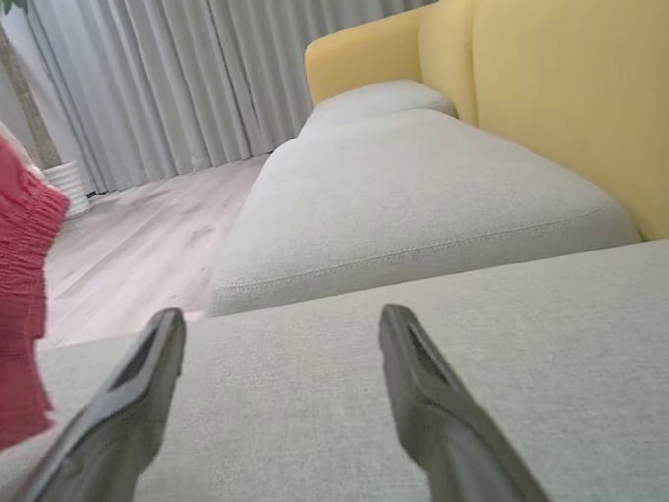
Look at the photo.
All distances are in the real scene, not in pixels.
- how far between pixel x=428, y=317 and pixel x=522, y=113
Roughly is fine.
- The estimated distance from pixel x=522, y=113 to pixel x=428, y=317 is 86 cm.
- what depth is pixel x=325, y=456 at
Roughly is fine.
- The camera is separated from pixel x=325, y=456 by 25 cm.
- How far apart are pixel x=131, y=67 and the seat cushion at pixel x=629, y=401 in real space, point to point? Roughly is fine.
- Measured in 3D, the distance from pixel x=131, y=67 to the seat cushion at pixel x=629, y=401 is 391 cm.
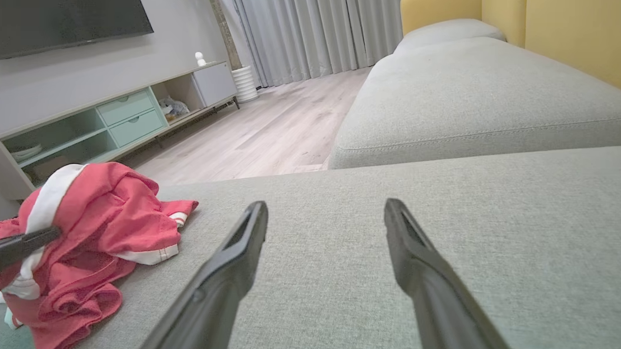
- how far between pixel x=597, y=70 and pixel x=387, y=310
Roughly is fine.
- The estimated distance from pixel x=387, y=310 to pixel x=597, y=70 is 83 cm.
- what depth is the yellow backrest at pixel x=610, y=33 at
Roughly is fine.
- The camera is separated from the yellow backrest at pixel x=610, y=33 by 57 cm.
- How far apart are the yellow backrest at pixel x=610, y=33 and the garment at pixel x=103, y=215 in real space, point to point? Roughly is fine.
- Measured in 3D, the distance from the yellow backrest at pixel x=610, y=33 to the garment at pixel x=103, y=215 is 95 cm.
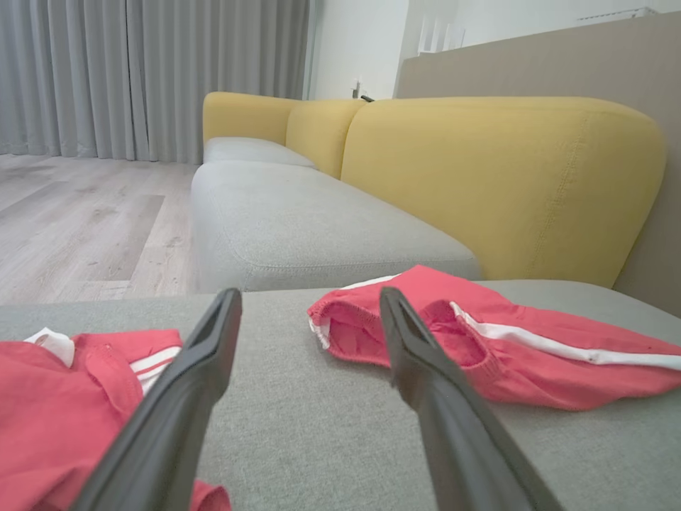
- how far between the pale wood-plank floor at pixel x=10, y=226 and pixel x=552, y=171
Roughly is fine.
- The estimated distance from pixel x=552, y=171 to the pale wood-plank floor at pixel x=10, y=226 is 192 cm.
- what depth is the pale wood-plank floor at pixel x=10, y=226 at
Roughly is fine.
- The camera is separated from the pale wood-plank floor at pixel x=10, y=226 by 133 cm.
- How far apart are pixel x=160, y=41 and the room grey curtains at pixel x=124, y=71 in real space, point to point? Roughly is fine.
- Measured in 3D, the distance from pixel x=160, y=41 to the room grey curtains at pixel x=124, y=71 is 40 cm.
